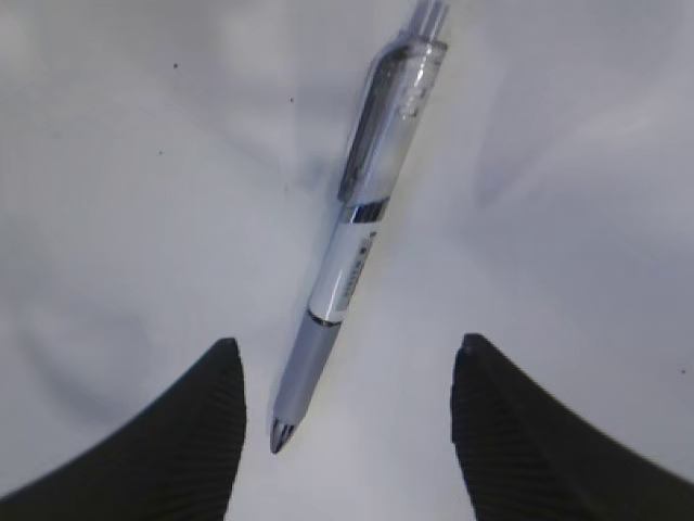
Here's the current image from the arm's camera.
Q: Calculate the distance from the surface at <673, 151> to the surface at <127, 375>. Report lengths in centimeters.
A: 18.6
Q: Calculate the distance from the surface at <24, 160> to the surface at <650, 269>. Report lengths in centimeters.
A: 19.2
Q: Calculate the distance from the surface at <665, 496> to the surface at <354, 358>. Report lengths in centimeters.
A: 12.0
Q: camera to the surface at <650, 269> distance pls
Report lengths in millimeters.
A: 156
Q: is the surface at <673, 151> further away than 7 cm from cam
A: Yep.
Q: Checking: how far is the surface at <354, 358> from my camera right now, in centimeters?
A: 17.7
